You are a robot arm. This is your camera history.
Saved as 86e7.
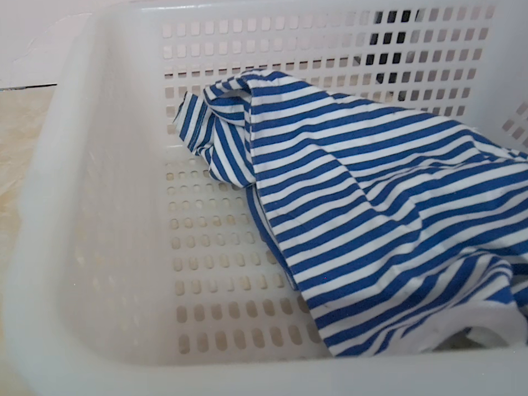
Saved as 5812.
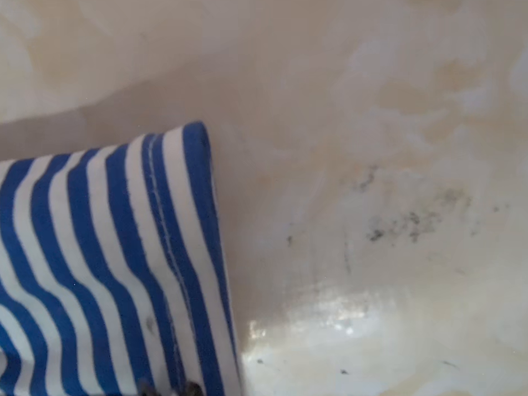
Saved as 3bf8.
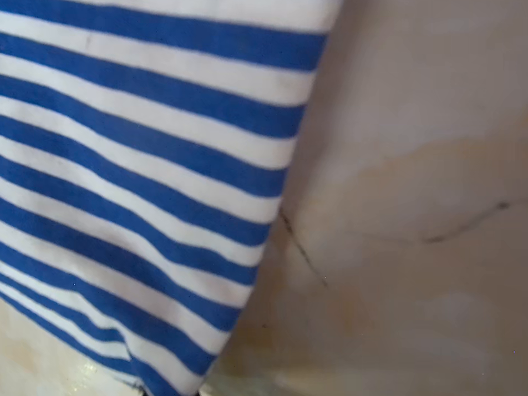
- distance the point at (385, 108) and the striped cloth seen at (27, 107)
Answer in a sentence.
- The point at (385, 108) and the striped cloth seen at (27, 107) are 7.3 centimeters apart.
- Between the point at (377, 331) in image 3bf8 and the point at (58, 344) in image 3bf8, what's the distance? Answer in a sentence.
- Taking depth into account, the point at (377, 331) in image 3bf8 and the point at (58, 344) in image 3bf8 are 10.8 centimeters apart.
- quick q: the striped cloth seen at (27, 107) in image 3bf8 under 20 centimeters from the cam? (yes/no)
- yes
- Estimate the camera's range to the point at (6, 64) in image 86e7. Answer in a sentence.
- Relative to the camera, the point at (6, 64) in image 86e7 sits at a depth of 38.4 centimeters.
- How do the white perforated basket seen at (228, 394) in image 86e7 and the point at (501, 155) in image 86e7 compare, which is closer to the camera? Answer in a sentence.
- Measured from the camera, the closer of the white perforated basket seen at (228, 394) in image 86e7 and the point at (501, 155) in image 86e7 is the white perforated basket seen at (228, 394) in image 86e7.
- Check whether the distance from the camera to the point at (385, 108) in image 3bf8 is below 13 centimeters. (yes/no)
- yes
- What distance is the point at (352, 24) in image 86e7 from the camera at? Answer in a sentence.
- The photo places the point at (352, 24) in image 86e7 at a depth of 30.9 centimeters.
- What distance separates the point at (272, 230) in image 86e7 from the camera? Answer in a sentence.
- The camera sees the point at (272, 230) in image 86e7 at a depth of 22.7 centimeters.
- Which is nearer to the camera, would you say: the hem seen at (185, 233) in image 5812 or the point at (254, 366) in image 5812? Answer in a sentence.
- Weighing the hem seen at (185, 233) in image 5812 against the point at (254, 366) in image 5812 for camera distance, the nearer is the hem seen at (185, 233) in image 5812.
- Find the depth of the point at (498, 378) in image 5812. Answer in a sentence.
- The distance between the lens and the point at (498, 378) in image 5812 is 12.8 centimeters.
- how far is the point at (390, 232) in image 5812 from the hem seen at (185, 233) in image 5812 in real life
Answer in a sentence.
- The hem seen at (185, 233) in image 5812 and the point at (390, 232) in image 5812 sit about 5.7 centimeters from each other.
